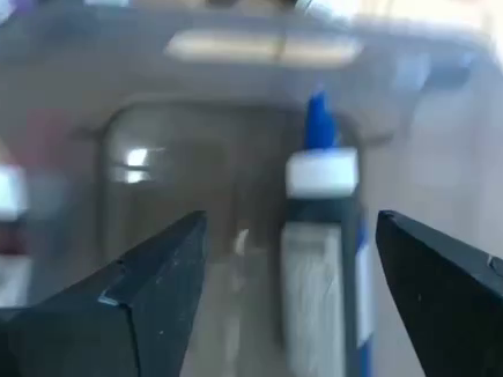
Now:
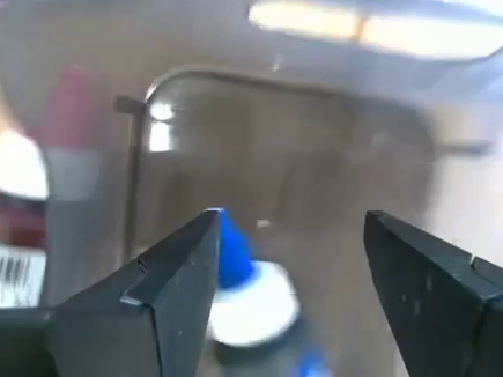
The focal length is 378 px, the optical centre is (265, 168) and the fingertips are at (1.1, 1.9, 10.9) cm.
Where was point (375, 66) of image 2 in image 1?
[298, 78]
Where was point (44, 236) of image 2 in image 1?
[23, 251]
